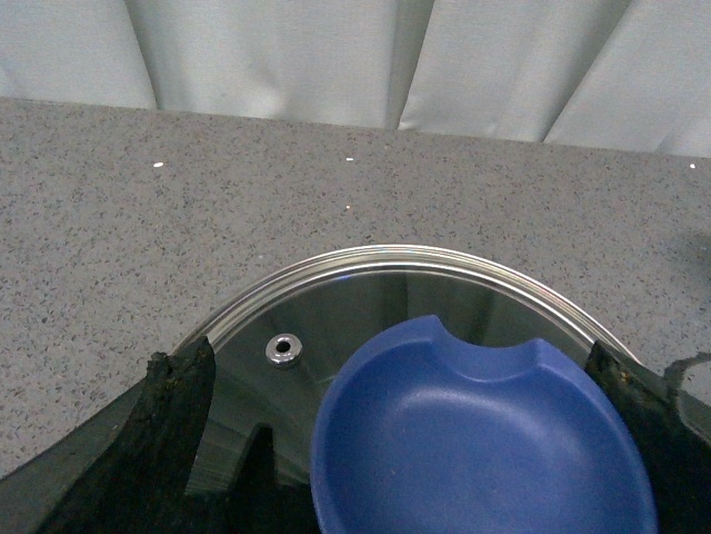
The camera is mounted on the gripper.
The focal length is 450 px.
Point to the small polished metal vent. <282, 349>
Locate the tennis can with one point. I'd need a view that shows the tennis can, and this one doesn't.
